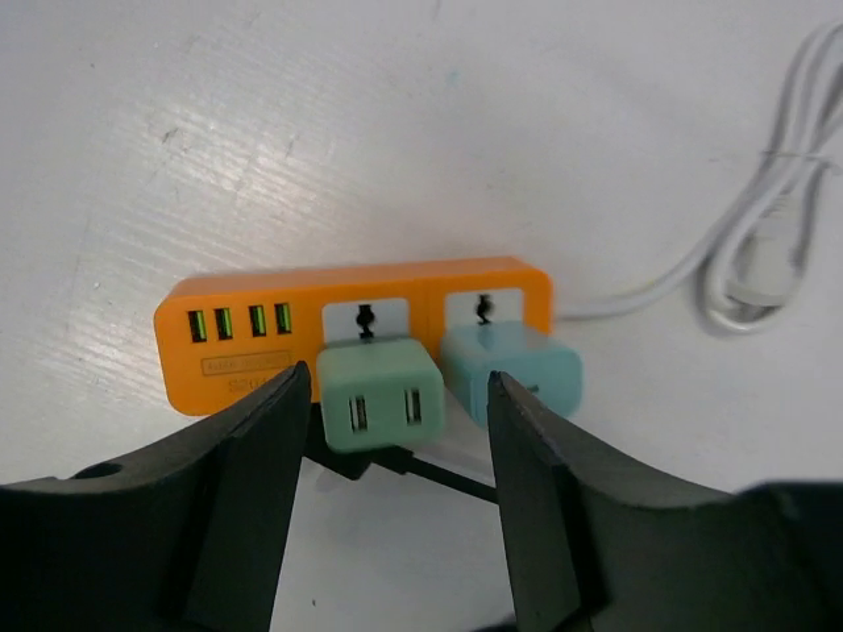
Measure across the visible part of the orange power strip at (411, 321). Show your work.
True span ≈ 15.7 cm
Endpoints: (160, 350), (552, 305)
Apparent span = √((552 - 160)² + (350 - 305)²) = 395 px
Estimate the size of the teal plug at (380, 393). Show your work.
True span ≈ 4.0 cm
Endpoints: (321, 401), (443, 386)
Apparent span = √((443 - 321)² + (401 - 386)²) = 123 px
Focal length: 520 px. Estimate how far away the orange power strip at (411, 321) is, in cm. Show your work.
Distance = focal length × true span / apparent span = 520 × 15.7 / 395 = 20.7 cm
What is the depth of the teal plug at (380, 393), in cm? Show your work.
Distance = focal length × true span / apparent span = 520 × 4.0 / 123 = 16.9 cm
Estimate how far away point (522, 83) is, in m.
0.247
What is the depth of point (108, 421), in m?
0.221
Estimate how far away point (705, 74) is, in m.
0.267
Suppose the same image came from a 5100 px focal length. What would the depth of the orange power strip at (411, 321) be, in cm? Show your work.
Distance = focal length × true span / apparent span = 5100 × 15.7 / 395 = 202.7 cm
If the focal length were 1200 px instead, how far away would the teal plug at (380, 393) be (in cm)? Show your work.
Distance = focal length × true span / apparent span = 1200 × 4.0 / 123 = 39.0 cm
